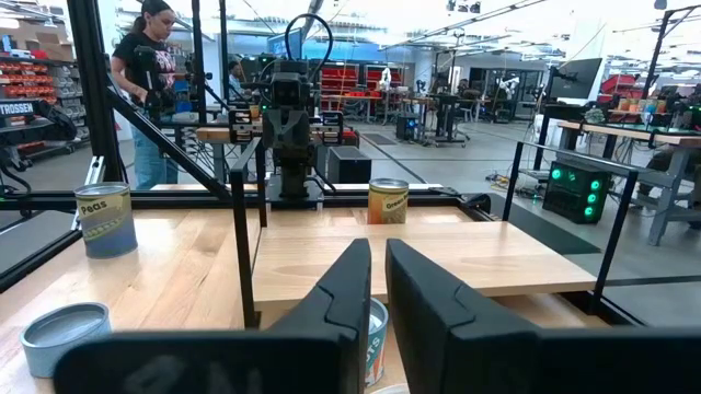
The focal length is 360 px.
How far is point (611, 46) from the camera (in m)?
3.918
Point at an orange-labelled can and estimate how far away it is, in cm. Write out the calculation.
Location: (388, 196)
Edges: (368, 201), (406, 201)
Size in the image = 406 - 368 = 38 px
Real size ≈ 6.3 cm
Distance = focal length * real size / size in the image = 360 * 6.3 / 38 = 59.7 cm
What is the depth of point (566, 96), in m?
3.555
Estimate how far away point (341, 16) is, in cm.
470.1
